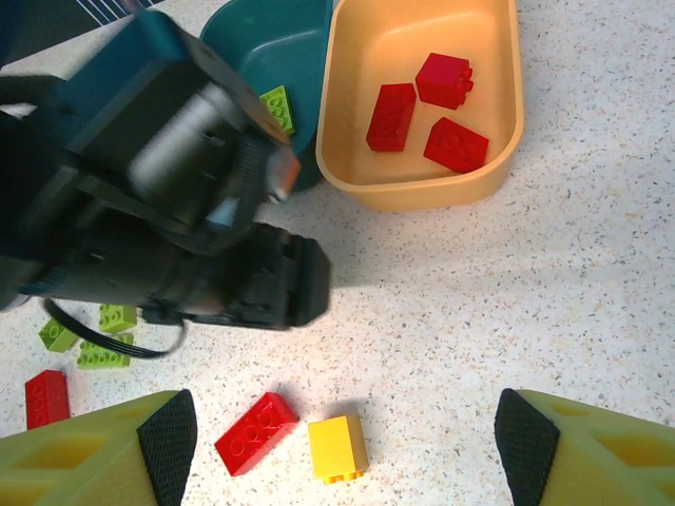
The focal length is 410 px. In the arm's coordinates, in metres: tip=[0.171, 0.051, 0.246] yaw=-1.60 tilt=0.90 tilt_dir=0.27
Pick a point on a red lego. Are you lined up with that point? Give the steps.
Red lego: pixel (256, 432)
Going straight down, the gripper lands at: (458, 419)
Error right in the picture: about -0.155 m
Error up in the picture: about -0.009 m
Picture right, in the arm's axes = (cos(yaw), sin(yaw)) = (cos(-1.60), sin(-1.60)) = (-0.029, -1.000)
Picture up, in the arm's axes = (-sin(yaw), cos(yaw)) = (1.000, -0.029)
Move = error right * picture right + error up * picture up = -0.155 * (-0.029, -1.000) + (-0.009) * (1.000, -0.029) = (-0.005, 0.155) m
Target = tip + move = (0.171, 0.051) + (-0.005, 0.155) = (0.166, 0.206) m
Length of the move = sqrt((-0.005)^2 + 0.155^2) = 0.155 m
Lined up (within 0.02 m)? 0.155 >= 0.02, so no
